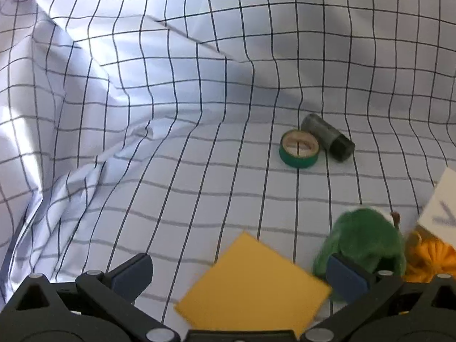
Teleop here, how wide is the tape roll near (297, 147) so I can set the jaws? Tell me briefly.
Around 0.044 m across.
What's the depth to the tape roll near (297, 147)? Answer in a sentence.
It's roughly 0.297 m from the lens.
